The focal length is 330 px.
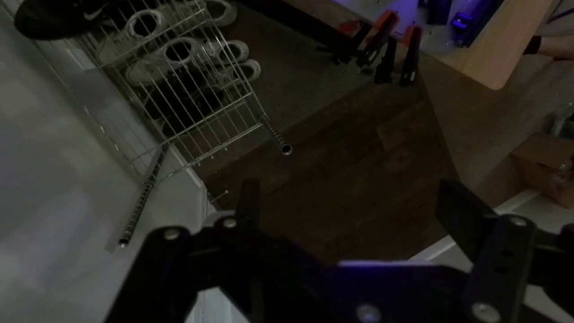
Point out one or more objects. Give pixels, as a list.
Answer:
- wire rack (227,144)

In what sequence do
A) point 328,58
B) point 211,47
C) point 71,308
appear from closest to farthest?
1. point 71,308
2. point 211,47
3. point 328,58

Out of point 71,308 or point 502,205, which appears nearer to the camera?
point 71,308

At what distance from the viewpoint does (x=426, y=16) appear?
0.60 metres

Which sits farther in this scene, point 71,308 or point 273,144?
point 273,144

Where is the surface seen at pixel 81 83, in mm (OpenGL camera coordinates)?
(-633, 242, -1007)

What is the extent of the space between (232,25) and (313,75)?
43.2cm

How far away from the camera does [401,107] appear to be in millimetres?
1743

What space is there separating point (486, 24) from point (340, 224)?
1455 mm

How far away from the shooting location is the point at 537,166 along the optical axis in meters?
1.86

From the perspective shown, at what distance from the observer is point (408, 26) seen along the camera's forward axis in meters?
0.60

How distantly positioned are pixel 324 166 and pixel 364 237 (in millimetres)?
553

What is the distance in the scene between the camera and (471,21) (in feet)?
1.97

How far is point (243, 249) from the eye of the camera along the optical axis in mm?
99

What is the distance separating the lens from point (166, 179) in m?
1.20

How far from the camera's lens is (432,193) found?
1.98 m

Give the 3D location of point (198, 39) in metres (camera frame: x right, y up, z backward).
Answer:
(-0.365, 0.500, -1.334)

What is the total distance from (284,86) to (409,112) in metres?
0.70
